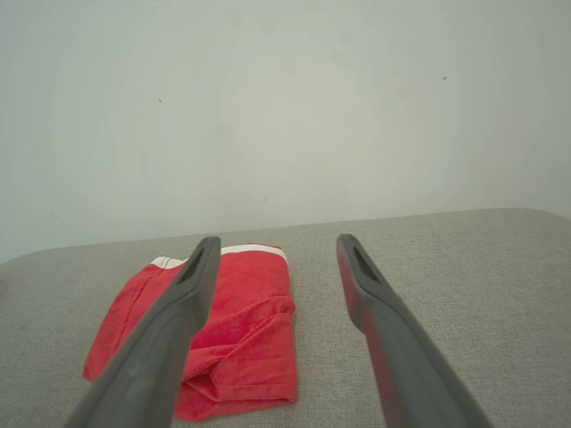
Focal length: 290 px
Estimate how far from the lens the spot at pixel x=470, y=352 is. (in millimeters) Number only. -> 216
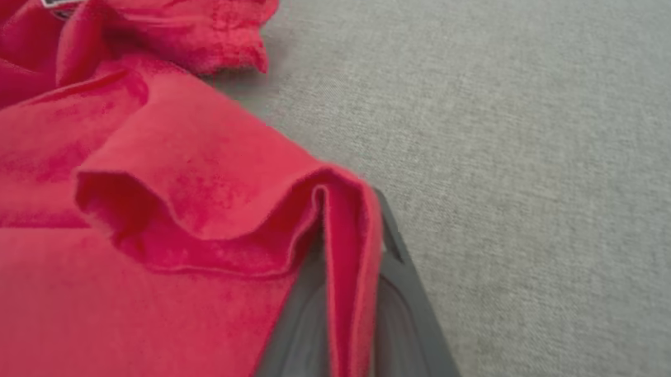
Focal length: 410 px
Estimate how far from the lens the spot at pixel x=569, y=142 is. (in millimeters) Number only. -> 150
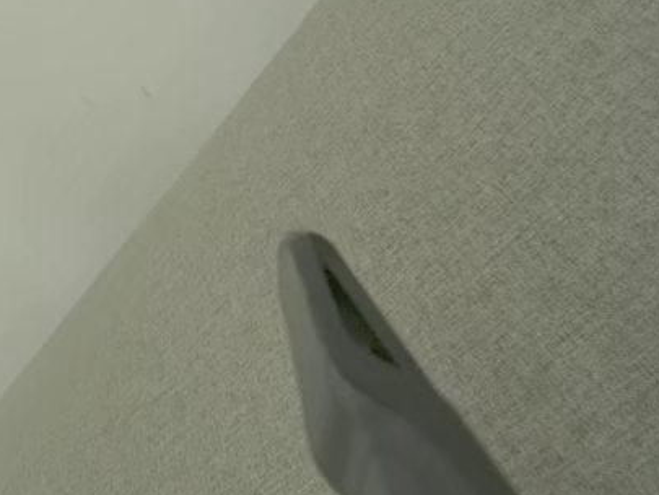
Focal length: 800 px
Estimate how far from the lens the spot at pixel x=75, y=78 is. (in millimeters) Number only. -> 604
